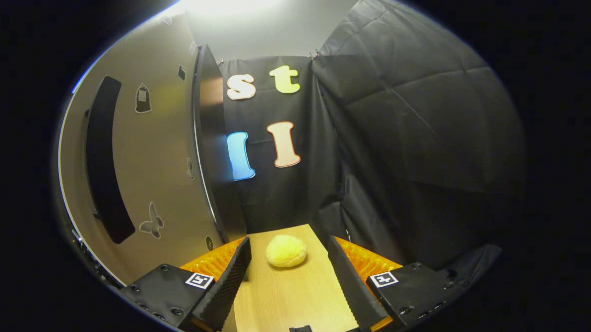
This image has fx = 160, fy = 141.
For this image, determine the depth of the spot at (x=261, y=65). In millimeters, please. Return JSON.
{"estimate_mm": 976}
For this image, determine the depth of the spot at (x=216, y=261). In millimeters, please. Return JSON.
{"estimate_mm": 89}
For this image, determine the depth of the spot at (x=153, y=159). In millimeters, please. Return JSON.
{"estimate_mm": 168}
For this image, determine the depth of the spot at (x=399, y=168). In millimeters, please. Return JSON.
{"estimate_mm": 513}
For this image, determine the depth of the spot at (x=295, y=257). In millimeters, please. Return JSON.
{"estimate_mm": 476}
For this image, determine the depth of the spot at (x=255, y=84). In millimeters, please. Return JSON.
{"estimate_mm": 945}
